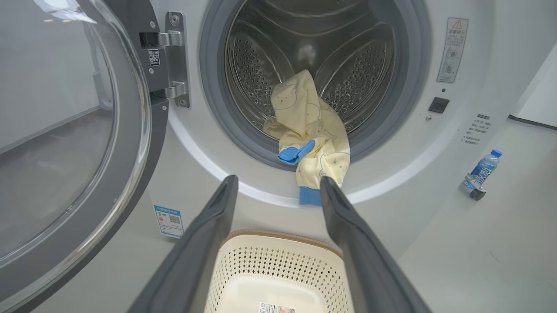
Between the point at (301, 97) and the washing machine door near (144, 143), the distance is 31.1 cm.
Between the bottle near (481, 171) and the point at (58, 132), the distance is 140.5 cm.
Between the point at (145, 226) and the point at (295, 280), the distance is 41.3 cm.
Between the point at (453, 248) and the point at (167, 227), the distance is 87.5 cm.
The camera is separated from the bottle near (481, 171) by 95.5 cm.
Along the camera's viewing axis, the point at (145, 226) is 56.2 cm out.
